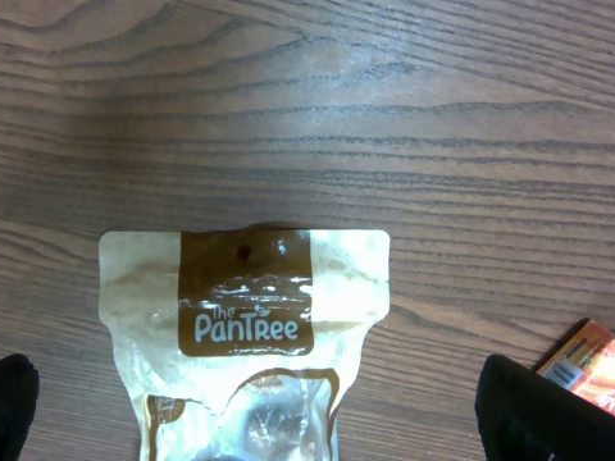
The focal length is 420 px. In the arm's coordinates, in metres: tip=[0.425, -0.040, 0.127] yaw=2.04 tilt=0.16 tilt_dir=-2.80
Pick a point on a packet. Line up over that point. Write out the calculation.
Packet: pixel (600, 366)
Spot straight below the gripper: (243, 221)
Error right in the picture ≈ 0.201 m
Error up in the picture ≈ -0.079 m
Picture right, in the arm's axes = (cos(yaw), sin(yaw)) = (cos(2.04), sin(2.04)) = (-0.452, 0.892)
Picture up, in the arm's axes = (-sin(yaw), cos(yaw)) = (-0.892, -0.452)
Move = error right * picture right + error up * picture up = 0.201 * (-0.452, 0.892) + (-0.079) * (-0.892, -0.452) = (-0.020, 0.215) m
Goal = tip + move = (0.425, -0.040) + (-0.020, 0.215) = (0.405, 0.175) m
Length of the move = sqrt((-0.020)^2 + 0.215^2) = 0.216 m
Lined up before moving (within 0.02 m)? 0.216 >= 0.02, so no
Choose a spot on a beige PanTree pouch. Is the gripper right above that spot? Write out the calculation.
Beige PanTree pouch: pixel (241, 309)
Spot straight below the gripper: (243, 221)
Error right in the picture ≈ -0.002 m
Error up in the picture ≈ -0.041 m
Picture right, in the arm's axes = (cos(yaw), sin(yaw)) = (cos(2.04), sin(2.04)) = (-0.452, 0.892)
Picture up, in the arm's axes = (-sin(yaw), cos(yaw)) = (-0.892, -0.452)
Move = error right * picture right + error up * picture up = -0.002 * (-0.452, 0.892) + (-0.041) * (-0.892, -0.452) = (0.037, 0.017) m
Goal = tip + move = (0.425, -0.040) + (0.037, 0.017) = (0.462, -0.023) m
Length of the move = sqrt(0.037^2 + 0.017^2) = 0.041 m
Lined up (within 0.02 m)? 0.041 >= 0.02, so no
